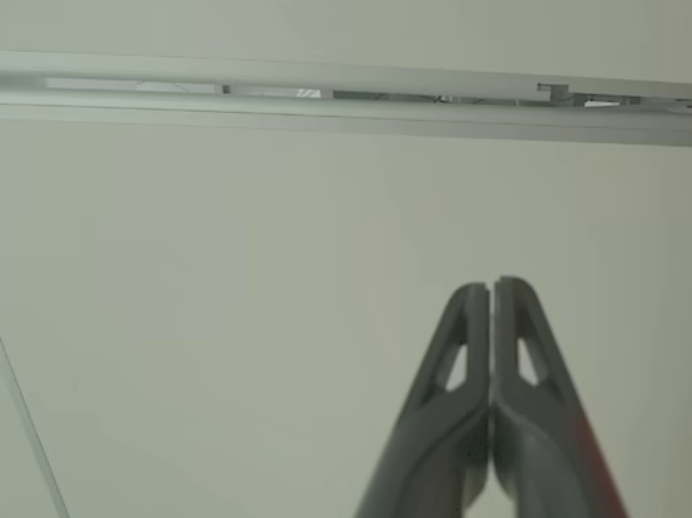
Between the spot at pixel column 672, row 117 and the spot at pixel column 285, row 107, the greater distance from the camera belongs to the spot at pixel column 285, row 107.
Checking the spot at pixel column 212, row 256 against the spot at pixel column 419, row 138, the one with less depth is the spot at pixel column 419, row 138.
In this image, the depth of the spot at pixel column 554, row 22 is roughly 688 millimetres.
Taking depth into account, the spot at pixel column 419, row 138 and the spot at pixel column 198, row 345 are 449 millimetres apart.
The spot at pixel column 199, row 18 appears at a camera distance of 787 millimetres.
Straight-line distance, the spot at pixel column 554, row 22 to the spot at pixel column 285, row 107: 323 millimetres.
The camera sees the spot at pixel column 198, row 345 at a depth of 1011 millimetres.
